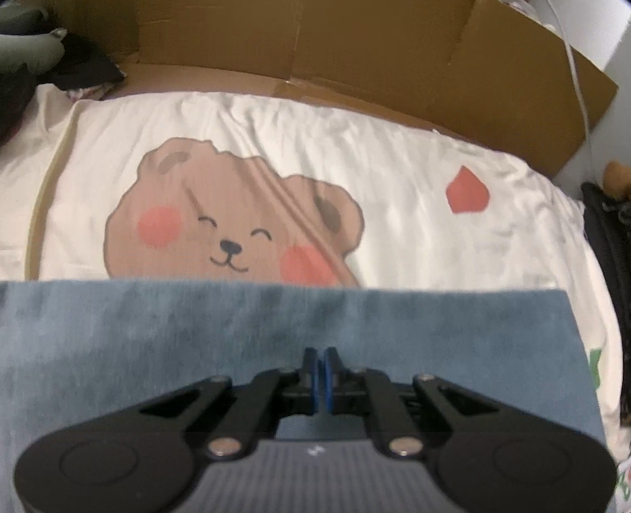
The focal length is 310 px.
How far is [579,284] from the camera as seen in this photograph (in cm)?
26.9

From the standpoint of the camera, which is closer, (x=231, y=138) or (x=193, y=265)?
(x=193, y=265)

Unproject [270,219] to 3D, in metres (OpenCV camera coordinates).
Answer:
(-0.035, -0.029, 0.232)

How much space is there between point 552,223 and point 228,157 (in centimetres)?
37.0

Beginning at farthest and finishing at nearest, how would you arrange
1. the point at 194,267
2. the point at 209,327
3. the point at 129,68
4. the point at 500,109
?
the point at 129,68
the point at 500,109
the point at 194,267
the point at 209,327

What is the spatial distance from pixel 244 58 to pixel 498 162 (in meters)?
0.389

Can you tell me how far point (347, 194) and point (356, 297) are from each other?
0.402 ft

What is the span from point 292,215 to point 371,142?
5.51 inches

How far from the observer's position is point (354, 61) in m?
0.355

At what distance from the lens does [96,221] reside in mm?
204

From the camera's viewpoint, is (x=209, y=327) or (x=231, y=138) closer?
(x=209, y=327)

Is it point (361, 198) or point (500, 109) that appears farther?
point (500, 109)

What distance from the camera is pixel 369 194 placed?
0.873 feet

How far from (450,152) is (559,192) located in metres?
0.193

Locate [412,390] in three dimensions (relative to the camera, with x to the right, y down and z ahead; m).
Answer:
(0.031, 0.042, 0.088)

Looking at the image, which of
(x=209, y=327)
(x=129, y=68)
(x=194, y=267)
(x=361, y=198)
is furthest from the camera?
(x=129, y=68)

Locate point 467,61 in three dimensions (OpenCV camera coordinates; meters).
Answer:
(0.192, -0.254, 0.298)

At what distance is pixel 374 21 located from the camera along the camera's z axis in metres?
0.302

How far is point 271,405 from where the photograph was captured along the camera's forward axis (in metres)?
0.079

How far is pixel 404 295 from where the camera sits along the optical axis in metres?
0.174

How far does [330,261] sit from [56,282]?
184mm

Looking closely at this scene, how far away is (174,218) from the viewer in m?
0.219

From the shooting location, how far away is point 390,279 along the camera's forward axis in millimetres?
228
